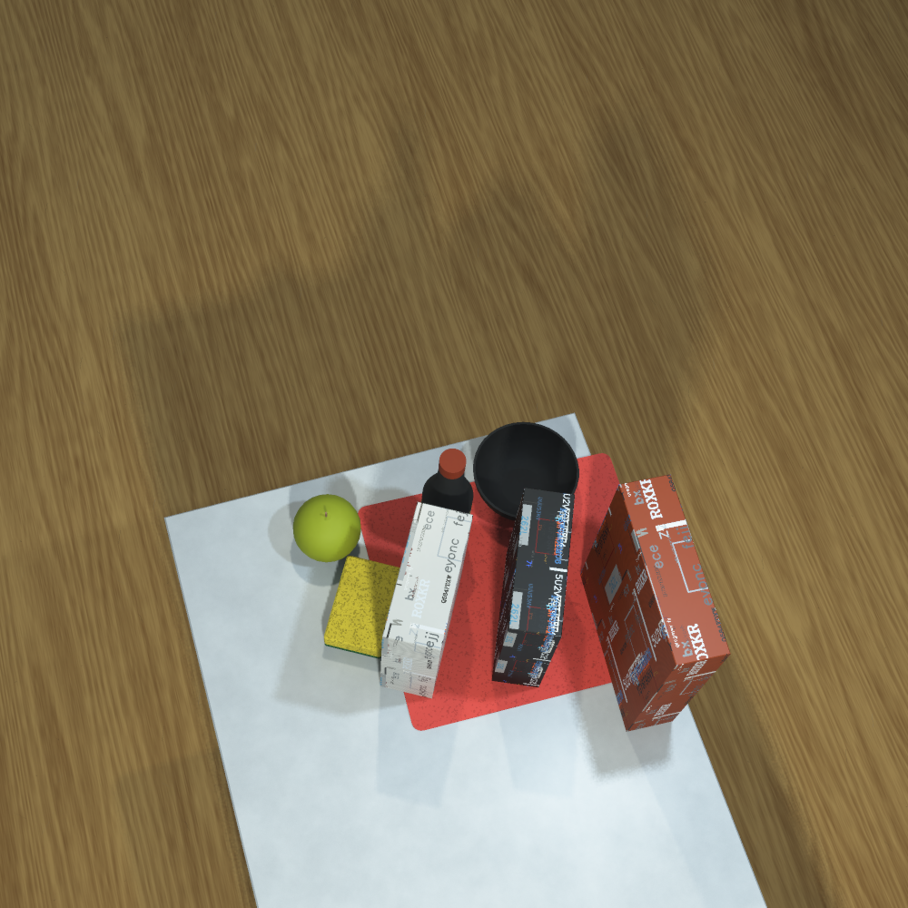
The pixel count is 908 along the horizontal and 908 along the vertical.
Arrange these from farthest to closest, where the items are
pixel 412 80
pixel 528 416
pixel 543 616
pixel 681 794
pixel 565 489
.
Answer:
pixel 412 80
pixel 528 416
pixel 565 489
pixel 681 794
pixel 543 616

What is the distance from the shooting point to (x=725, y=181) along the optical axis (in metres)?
2.684

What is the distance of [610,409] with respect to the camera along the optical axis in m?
2.442

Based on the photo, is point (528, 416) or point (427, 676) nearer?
point (427, 676)

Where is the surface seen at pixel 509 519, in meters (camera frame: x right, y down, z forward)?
(0.071, 0.084, 1.682)

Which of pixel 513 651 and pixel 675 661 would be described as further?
pixel 513 651

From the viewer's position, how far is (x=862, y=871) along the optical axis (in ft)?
6.928

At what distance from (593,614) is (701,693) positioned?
676 mm

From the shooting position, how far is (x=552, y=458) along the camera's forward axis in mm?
1700

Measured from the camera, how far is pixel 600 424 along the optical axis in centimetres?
242.7

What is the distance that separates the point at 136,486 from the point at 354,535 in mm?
840

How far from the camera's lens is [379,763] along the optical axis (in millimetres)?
1542

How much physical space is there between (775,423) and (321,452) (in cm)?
84.1

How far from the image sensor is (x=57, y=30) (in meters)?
2.744

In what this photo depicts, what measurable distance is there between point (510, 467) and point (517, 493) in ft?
0.123

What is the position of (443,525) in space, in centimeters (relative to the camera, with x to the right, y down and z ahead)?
(-1.2, 7.9, 146.0)

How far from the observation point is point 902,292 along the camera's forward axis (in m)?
2.594
